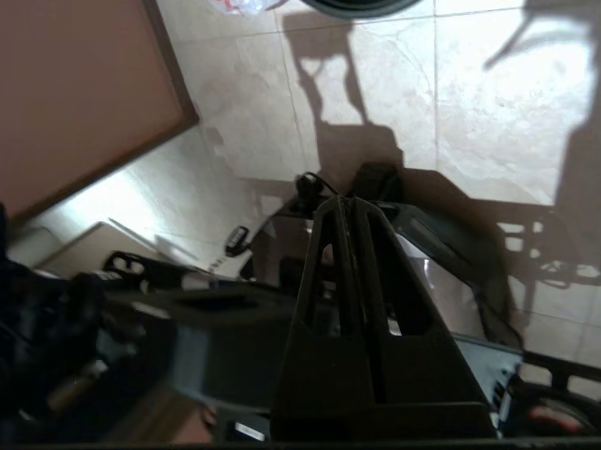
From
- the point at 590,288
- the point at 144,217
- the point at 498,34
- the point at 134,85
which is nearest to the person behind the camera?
the point at 498,34

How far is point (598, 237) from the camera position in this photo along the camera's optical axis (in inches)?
27.19

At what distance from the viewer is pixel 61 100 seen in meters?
0.784

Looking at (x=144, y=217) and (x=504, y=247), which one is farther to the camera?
(x=144, y=217)

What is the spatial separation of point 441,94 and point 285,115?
0.345 m

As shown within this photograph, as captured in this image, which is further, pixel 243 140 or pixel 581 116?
pixel 243 140

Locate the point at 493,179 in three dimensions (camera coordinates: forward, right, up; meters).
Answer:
(0.734, 0.359, 0.085)

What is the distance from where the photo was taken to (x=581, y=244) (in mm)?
713

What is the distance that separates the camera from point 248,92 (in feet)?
3.005

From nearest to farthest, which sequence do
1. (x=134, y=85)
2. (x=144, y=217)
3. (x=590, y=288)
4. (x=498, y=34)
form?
(x=498, y=34)
(x=590, y=288)
(x=134, y=85)
(x=144, y=217)

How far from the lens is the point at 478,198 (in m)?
0.769

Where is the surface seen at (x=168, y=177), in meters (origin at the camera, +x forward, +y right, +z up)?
(1.249, -0.404, 0.145)

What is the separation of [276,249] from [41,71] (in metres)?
0.537

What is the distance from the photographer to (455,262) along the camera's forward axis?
24.41 inches

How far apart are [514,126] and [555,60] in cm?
11.6

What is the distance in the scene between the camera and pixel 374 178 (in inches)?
29.70

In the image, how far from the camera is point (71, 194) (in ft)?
2.718

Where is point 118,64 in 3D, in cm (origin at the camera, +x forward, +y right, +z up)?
(86.0, -38.2, 33.8)

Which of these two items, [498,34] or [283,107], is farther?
[283,107]

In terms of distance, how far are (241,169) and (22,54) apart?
50.2 cm

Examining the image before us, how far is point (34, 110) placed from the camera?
754 millimetres

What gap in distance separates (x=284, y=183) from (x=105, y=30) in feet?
1.621

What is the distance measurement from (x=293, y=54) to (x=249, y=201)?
43.8 cm
